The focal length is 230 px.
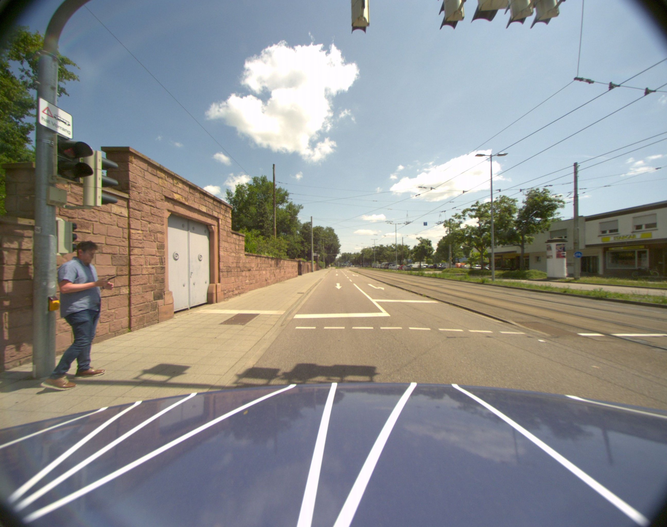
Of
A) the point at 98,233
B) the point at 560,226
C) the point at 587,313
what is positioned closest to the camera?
the point at 98,233

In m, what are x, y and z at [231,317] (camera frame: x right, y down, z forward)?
(-3.18, 1.56, 7.19)

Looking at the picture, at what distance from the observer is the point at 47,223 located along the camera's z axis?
10.4 ft

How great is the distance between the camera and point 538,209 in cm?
2705

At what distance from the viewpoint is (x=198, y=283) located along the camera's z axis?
7992mm

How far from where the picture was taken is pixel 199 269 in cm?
802

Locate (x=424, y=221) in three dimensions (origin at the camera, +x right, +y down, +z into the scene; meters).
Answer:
(8.27, -4.09, 21.60)

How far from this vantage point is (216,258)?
8769 mm

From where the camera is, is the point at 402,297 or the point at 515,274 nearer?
the point at 402,297

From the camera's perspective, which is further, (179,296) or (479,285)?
(479,285)

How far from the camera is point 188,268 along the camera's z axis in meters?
7.46

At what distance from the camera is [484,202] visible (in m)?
34.3

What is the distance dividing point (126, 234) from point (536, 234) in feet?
145

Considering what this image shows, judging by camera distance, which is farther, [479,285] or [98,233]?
[479,285]

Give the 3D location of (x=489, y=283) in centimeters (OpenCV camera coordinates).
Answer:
(1167, 131, 1766)

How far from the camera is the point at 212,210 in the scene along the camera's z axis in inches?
330

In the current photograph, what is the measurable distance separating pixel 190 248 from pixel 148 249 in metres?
2.03

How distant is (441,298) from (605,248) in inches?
1186

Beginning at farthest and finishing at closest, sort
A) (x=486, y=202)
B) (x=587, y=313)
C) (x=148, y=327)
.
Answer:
(x=486, y=202)
(x=587, y=313)
(x=148, y=327)

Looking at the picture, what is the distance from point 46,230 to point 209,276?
5.59m

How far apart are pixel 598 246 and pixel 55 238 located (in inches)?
1640

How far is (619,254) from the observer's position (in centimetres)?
2700

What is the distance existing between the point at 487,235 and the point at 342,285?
2526 cm
